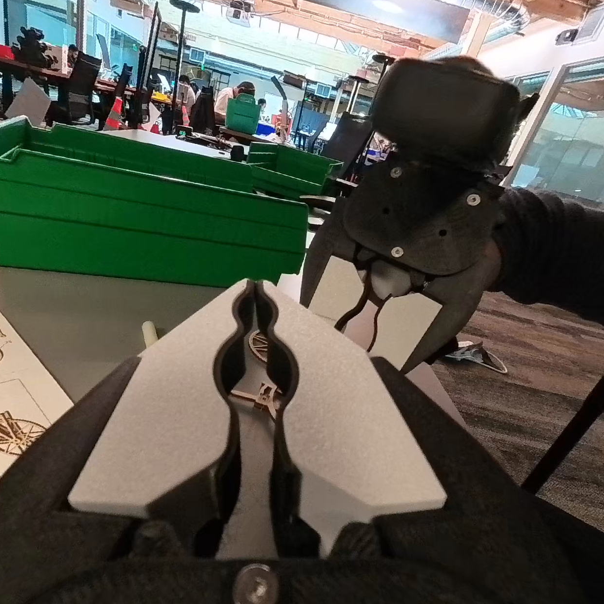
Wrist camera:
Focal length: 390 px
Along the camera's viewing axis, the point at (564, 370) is 245.7 cm out.
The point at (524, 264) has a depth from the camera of 26.7 cm.
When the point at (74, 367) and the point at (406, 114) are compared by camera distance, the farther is the point at (74, 367).
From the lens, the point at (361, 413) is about 8.1 cm away.
